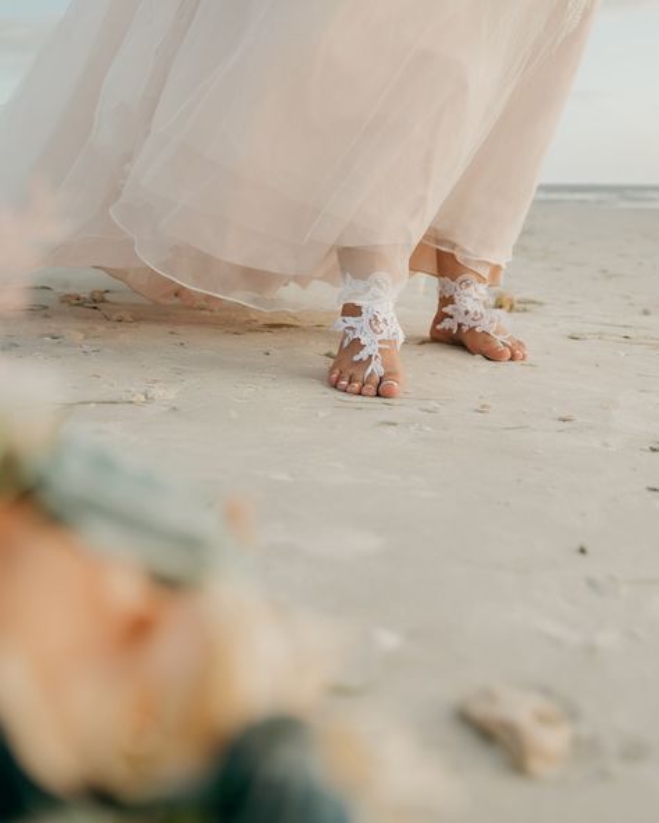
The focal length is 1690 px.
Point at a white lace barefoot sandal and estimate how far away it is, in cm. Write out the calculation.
Location: (370, 320)
Opposite edges: (367, 278), (383, 384)
Size in the image = sqrt((383 - 367)^2 + (384 - 278)^2) = 107 px
True size ≈ 12.5 cm
Depth = focal length * true size / size in the image = 1690 * 12.5 / 107 = 197.4 cm
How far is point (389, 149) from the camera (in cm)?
192.3
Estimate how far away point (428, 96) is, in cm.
190.9
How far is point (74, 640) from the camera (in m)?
1.069
